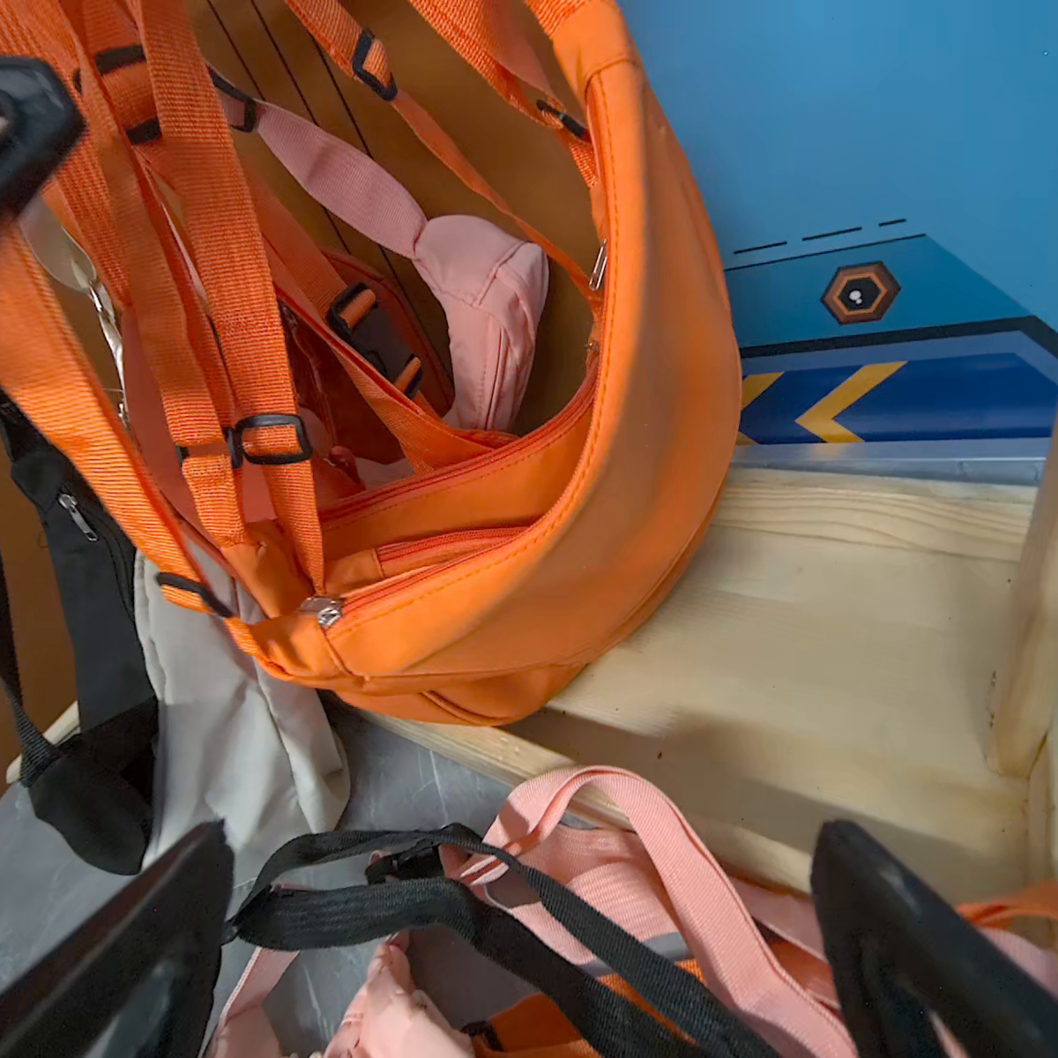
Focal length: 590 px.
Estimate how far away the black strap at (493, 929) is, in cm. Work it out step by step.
True size ≈ 22.1 cm
Endpoints: (270, 857), (719, 1003)
Size in pixels = sqrt((719 - 270)^2 + (1003 - 857)^2) = 472 px
Depth = focal length * true size / size in pixels = 590 * 22.1 / 472 = 27.6 cm
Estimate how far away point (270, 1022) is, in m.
0.36
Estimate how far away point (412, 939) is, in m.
0.36
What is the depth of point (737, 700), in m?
0.37
